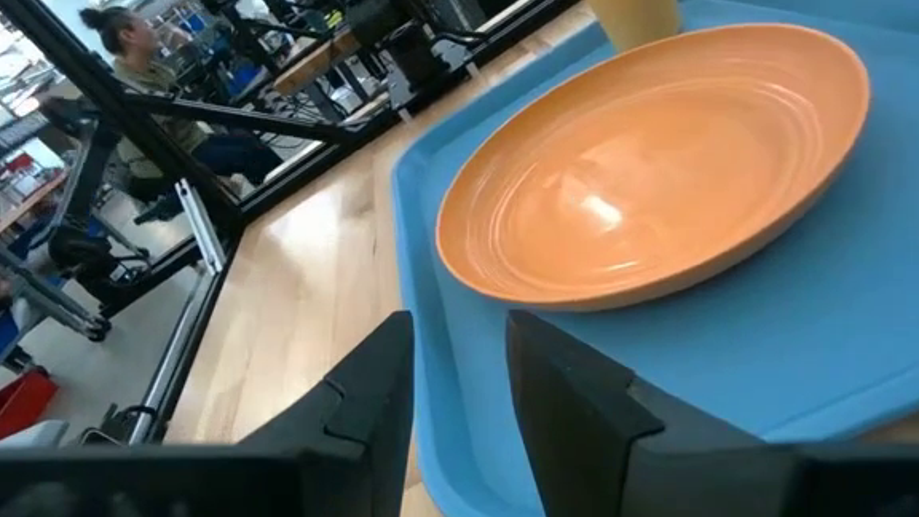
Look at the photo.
(1) Would you say my fingertips are to the right of the plate at (x=667, y=160)?
Options: No | Yes
Solution: No
(2) In the image, going from the plate at (x=667, y=160) to the tray at (x=788, y=343), is the direction up or down?
Options: down | up
Solution: down
(3) If the goal is to move the gripper away from the tray at (x=788, y=343), is the correct sideways direction left or right?
Options: right | left
Solution: left
(4) Would a 20cm forward shift leave the gripper's fingertips short of the plate at (x=667, y=160)?
Options: No | Yes
Solution: Yes
